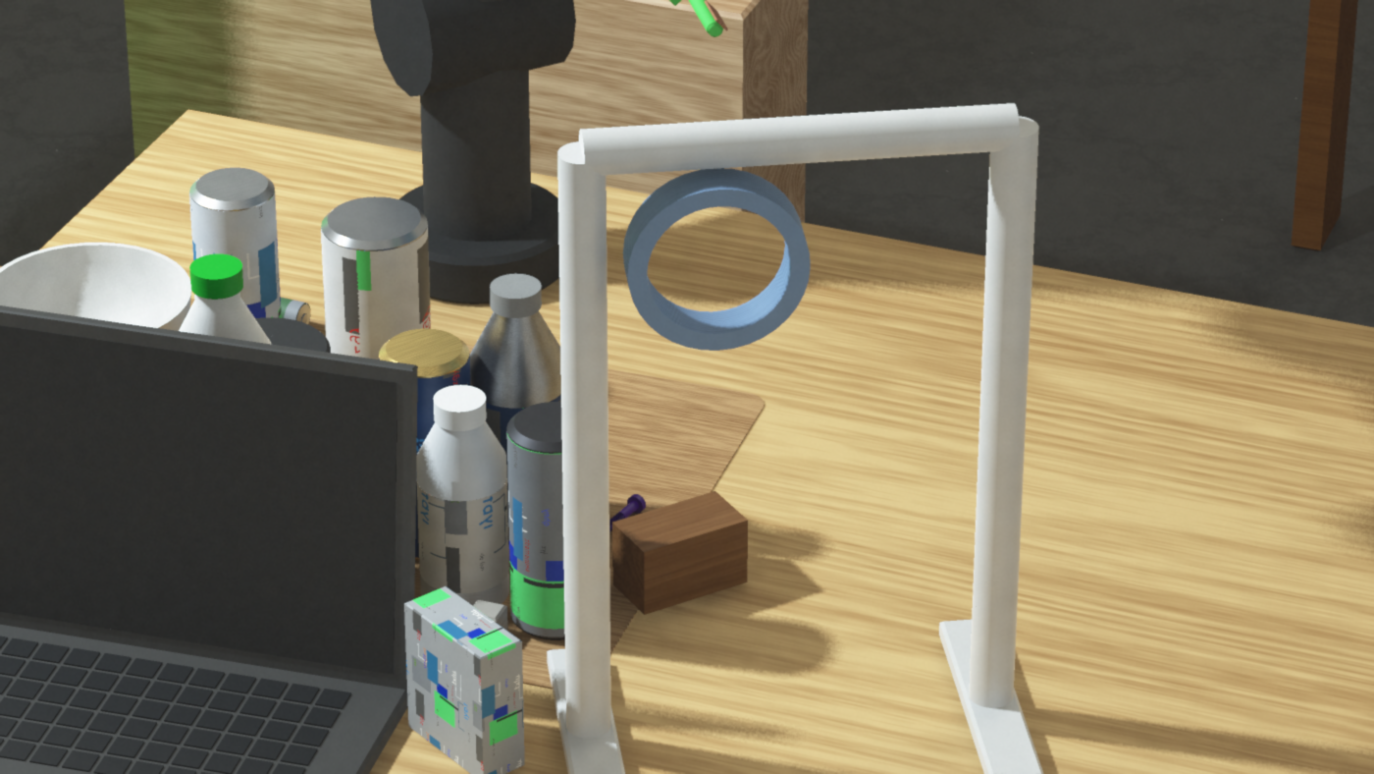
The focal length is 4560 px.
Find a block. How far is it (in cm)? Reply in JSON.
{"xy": [679, 552], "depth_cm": 266.0}
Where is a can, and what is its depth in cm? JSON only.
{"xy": [374, 274], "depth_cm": 281.2}
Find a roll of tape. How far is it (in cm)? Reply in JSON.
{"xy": [744, 316], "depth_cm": 241.4}
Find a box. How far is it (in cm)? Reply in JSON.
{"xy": [464, 683], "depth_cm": 250.3}
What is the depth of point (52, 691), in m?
2.577
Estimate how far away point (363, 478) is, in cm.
253.7
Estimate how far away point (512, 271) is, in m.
2.977
